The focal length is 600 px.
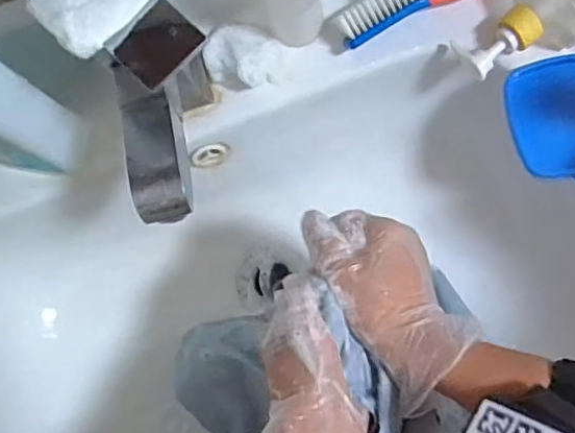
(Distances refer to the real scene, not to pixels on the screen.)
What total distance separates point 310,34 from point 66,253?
0.28 meters

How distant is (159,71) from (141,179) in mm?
70

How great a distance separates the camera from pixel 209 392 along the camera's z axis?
503 millimetres

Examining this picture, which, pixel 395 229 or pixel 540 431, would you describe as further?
pixel 395 229

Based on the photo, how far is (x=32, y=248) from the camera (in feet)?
1.78

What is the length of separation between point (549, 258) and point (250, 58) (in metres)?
0.30

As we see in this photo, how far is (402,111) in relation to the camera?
547 millimetres

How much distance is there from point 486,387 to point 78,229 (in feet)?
1.24

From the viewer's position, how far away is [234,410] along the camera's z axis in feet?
1.65

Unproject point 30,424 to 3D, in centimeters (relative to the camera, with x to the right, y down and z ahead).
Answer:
(-20.7, 17.0, 53.6)

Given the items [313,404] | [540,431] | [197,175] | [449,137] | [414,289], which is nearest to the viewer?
[540,431]

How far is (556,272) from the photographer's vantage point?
495 millimetres

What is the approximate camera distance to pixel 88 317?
56.7 cm

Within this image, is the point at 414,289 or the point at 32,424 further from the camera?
the point at 32,424

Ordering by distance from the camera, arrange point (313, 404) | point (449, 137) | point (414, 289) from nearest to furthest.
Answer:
1. point (313, 404)
2. point (414, 289)
3. point (449, 137)

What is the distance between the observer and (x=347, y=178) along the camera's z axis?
1.930 ft

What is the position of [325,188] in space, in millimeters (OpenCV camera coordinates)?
(39, -28, 593)

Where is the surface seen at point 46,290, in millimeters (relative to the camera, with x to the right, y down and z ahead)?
(-201, 62, 550)

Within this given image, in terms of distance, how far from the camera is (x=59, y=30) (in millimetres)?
314

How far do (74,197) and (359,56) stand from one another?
0.821 ft

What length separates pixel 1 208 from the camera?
51.7 centimetres

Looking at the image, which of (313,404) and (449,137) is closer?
(313,404)

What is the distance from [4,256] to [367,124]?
0.33 m
